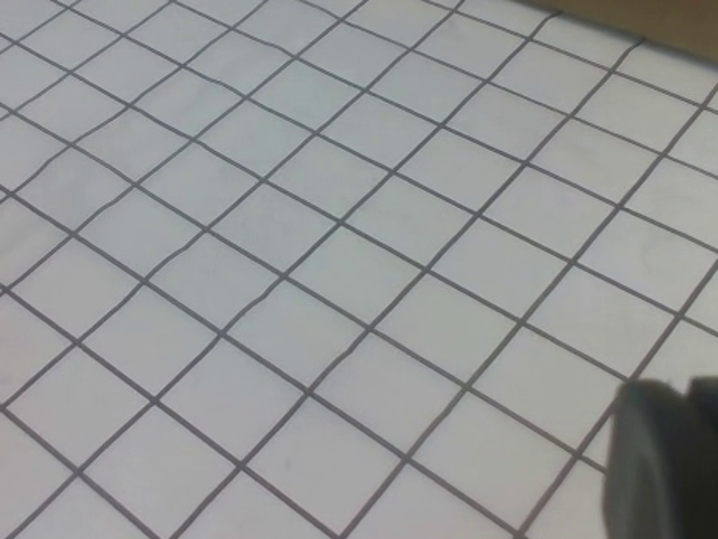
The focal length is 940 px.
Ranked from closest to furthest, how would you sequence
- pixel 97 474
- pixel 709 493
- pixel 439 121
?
pixel 709 493
pixel 97 474
pixel 439 121

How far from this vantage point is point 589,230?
1.362 feet

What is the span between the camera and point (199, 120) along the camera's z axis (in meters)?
0.480

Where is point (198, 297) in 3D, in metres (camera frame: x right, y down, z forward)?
(-0.070, 0.012, 0.403)

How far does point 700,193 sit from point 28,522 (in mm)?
311

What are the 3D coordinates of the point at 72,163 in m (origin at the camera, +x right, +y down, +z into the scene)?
(-0.143, -0.053, 0.464)

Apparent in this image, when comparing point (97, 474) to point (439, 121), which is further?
point (439, 121)

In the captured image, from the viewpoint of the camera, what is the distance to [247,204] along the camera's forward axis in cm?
43.9

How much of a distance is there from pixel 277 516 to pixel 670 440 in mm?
253

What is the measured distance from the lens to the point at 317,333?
15.24 inches

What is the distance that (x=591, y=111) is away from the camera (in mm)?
465

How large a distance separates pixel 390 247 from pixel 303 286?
0.142ft

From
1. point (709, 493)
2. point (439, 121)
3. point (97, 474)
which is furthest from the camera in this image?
point (439, 121)

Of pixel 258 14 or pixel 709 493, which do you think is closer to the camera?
pixel 709 493

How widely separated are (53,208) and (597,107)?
268mm

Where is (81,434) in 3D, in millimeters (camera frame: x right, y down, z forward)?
(-108, 64, 362)

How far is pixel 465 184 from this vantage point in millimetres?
438

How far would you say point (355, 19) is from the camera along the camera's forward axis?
527 mm

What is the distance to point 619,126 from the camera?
457mm

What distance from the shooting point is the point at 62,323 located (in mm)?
399

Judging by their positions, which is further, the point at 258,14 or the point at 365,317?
the point at 258,14

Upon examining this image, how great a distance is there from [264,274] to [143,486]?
10.9 cm

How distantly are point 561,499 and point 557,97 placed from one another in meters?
0.218
